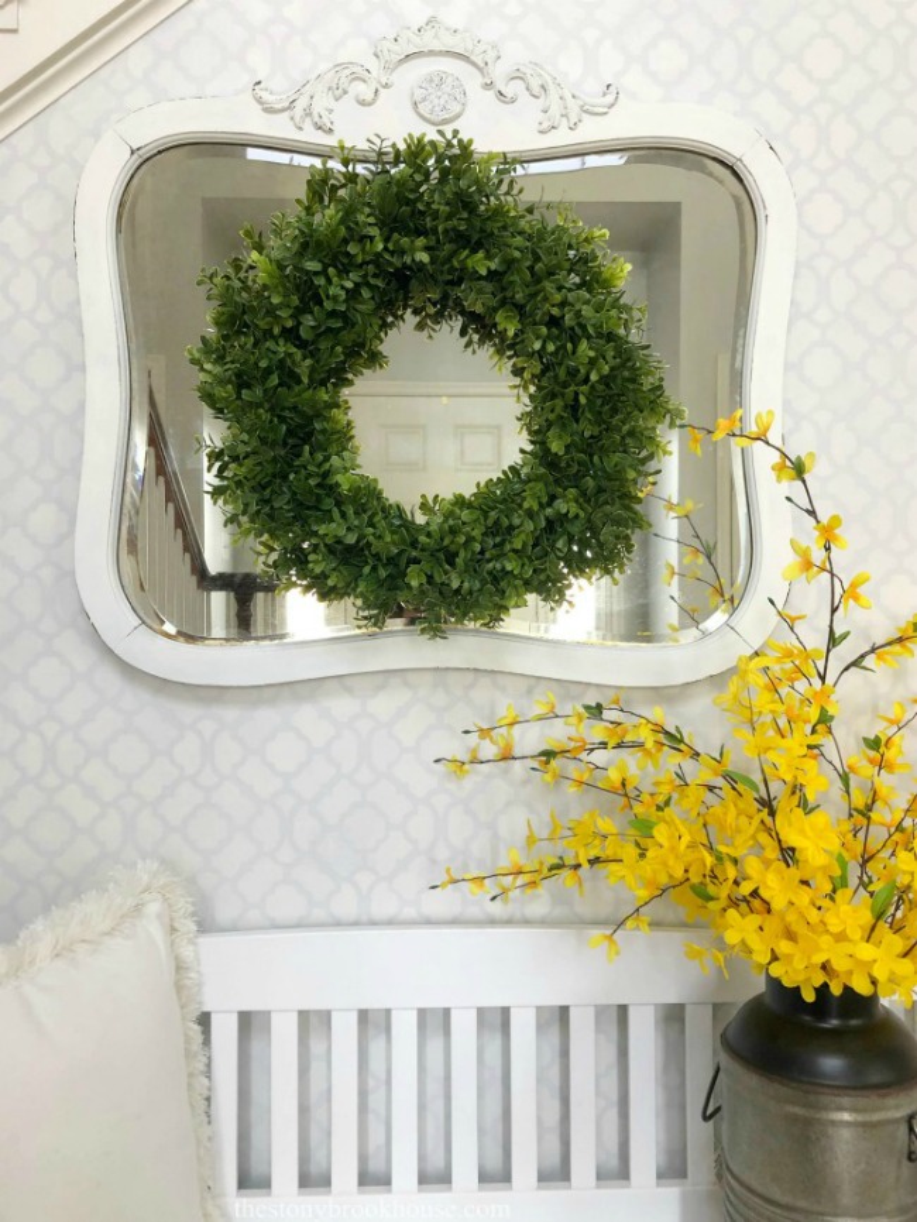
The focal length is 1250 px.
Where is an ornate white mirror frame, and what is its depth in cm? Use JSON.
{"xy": [494, 126], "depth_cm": 134.0}
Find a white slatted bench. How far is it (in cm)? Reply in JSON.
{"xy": [463, 994], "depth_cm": 131.8}
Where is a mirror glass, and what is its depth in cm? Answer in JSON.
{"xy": [433, 391], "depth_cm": 134.3}
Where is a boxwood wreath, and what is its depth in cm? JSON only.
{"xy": [337, 336], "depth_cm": 127.2}
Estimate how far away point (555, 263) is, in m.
1.26
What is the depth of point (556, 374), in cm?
127.1
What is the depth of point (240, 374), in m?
1.26
